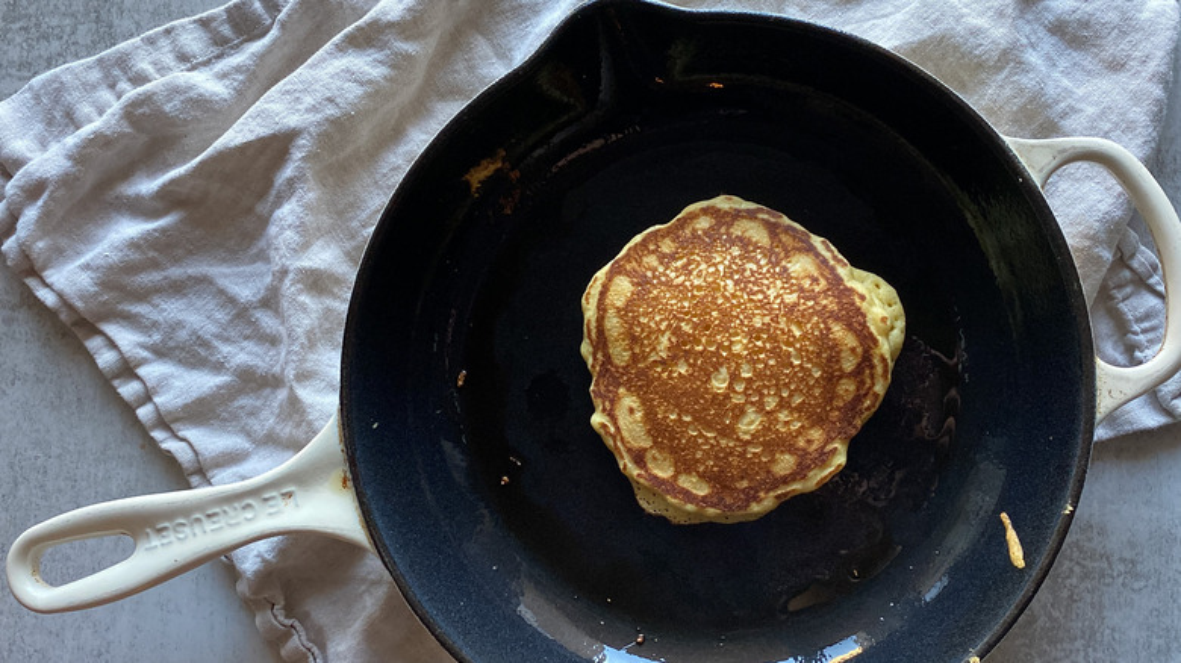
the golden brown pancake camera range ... 555 mm
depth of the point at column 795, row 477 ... 559 mm
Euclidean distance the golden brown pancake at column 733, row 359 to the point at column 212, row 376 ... 205 mm
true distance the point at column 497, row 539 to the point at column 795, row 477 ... 119 mm
